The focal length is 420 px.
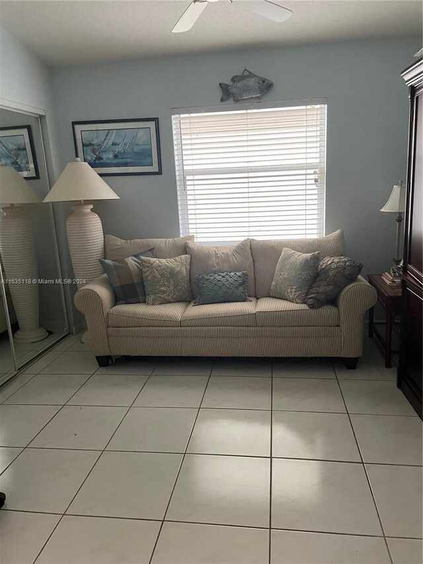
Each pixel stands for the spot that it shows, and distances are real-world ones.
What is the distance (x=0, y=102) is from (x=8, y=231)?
98 centimetres

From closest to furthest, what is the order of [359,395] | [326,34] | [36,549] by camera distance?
[36,549] < [359,395] < [326,34]

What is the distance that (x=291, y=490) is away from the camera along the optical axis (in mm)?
1926

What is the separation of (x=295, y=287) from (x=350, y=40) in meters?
2.15

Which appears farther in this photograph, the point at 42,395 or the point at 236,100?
the point at 236,100

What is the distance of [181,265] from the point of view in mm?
3549

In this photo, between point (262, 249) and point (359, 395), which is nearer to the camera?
point (359, 395)

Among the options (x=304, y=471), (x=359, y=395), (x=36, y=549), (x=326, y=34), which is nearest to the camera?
(x=36, y=549)

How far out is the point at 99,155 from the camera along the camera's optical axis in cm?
398

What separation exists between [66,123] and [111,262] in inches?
60.3

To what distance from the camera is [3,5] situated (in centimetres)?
297

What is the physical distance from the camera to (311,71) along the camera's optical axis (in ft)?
11.8

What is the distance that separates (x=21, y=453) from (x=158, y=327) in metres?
1.26

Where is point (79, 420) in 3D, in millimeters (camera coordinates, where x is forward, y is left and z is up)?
(2609, 826, -869)

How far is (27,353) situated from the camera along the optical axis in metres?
3.54

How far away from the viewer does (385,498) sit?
1854 millimetres

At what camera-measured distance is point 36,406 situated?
2.80m

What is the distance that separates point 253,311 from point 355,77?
2217 millimetres

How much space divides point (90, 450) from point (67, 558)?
0.69m

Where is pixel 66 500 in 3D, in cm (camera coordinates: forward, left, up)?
(195, 68, -102)

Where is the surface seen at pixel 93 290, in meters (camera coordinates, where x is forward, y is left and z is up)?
(3.21, 0.91, -0.07)

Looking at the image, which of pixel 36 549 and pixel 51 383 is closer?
pixel 36 549

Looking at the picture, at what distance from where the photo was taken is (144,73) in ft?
12.5
